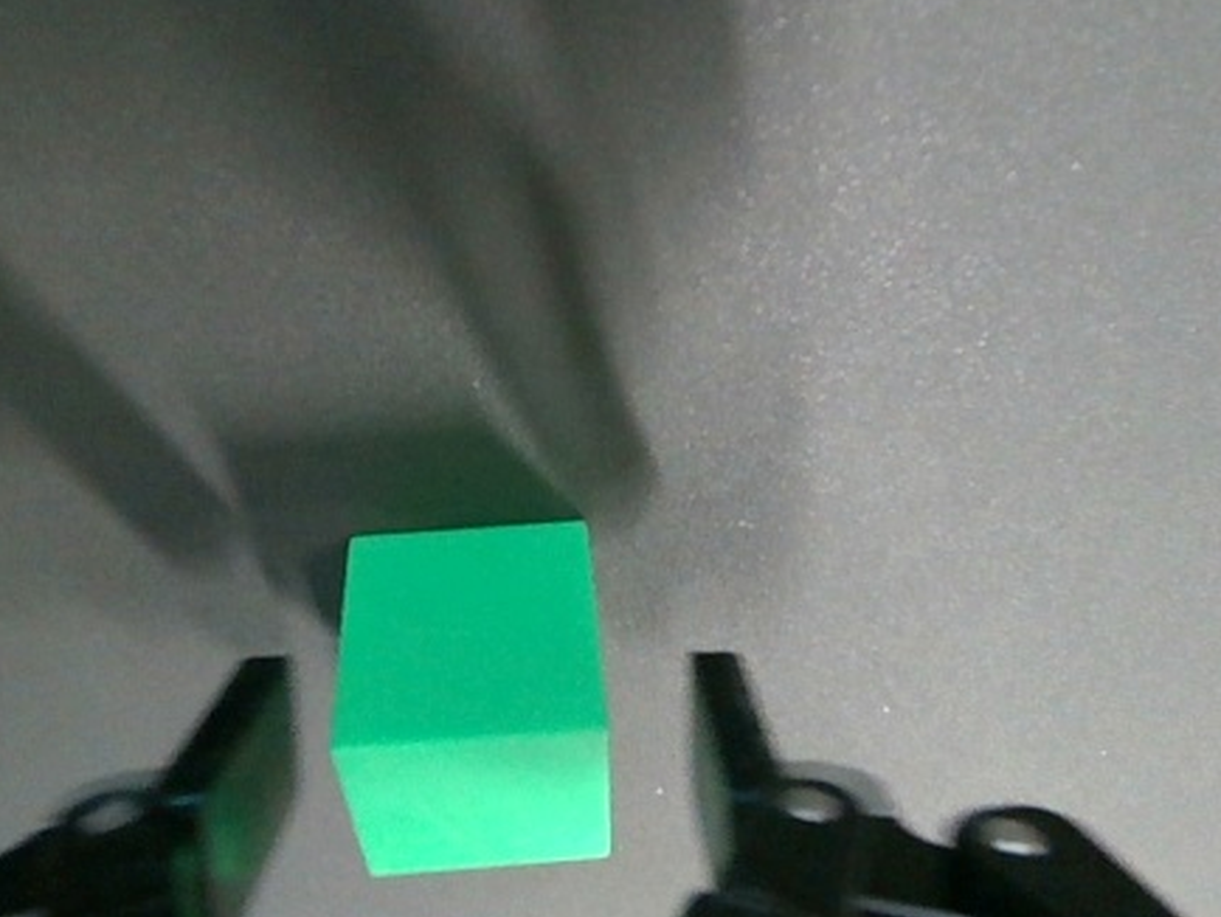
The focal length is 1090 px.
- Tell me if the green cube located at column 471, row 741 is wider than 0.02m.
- Yes.
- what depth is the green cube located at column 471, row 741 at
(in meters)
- The range from the camera to the green cube located at column 471, row 741 is 0.136m.
